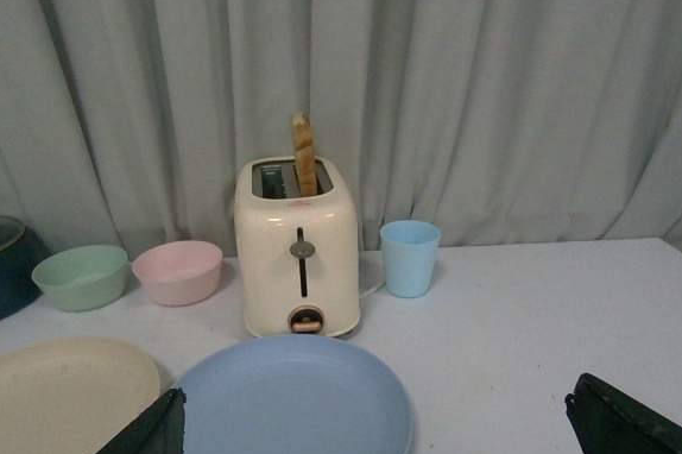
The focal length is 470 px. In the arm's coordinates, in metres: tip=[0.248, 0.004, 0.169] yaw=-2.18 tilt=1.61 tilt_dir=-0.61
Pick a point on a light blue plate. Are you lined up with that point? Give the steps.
Light blue plate: at (284, 432)
Going straight down, the gripper lands: below the picture
Gap right in the picture ~ -0.050 m
Gap up in the picture ~ 0.241 m
Picture right, in the arm's axes = (cos(yaw), sin(yaw)) = (cos(-2.18), sin(-2.18)) = (-0.572, -0.820)
Picture up, in the arm's axes = (-sin(yaw), cos(yaw)) = (0.820, -0.572)
Move = gap right * picture right + gap up * picture up = -0.050 * (-0.572, -0.820) + 0.241 * (0.820, -0.572) = (0.226, -0.097) m
Target = tip + move = (0.248, 0.004) + (0.226, -0.097) = (0.474, -0.093) m
Length of the move = sqrt(0.226**2 + (-0.097)**2) = 0.246 m
Lined up (within 0.02 m)? 0.246 >= 0.02, so no
